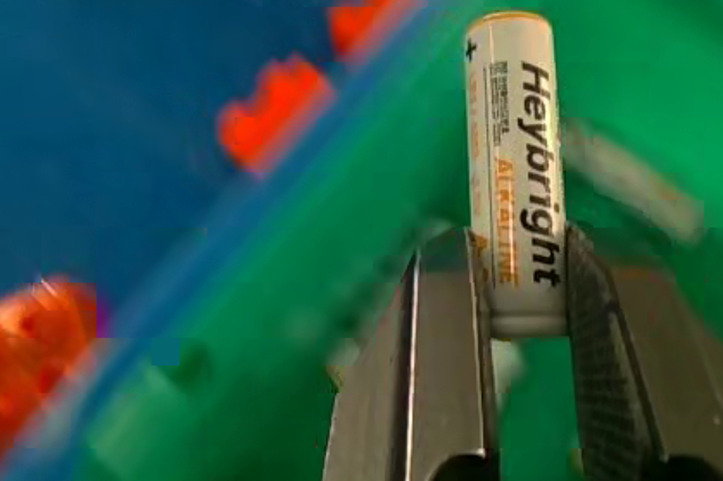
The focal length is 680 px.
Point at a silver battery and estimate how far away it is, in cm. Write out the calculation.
Location: (513, 174)
Opposite edges: (470, 176), (561, 174)
Size in pixels = sqrt((561 - 470)**2 + (176 - 174)**2) = 91 px
Actual size ~ 1.4 cm
Distance from the camera = focal length * actual size / size in pixels = 680 * 1.4 / 91 = 10.5 cm
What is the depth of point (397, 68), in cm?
12.5
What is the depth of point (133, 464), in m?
0.102
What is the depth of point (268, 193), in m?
0.117
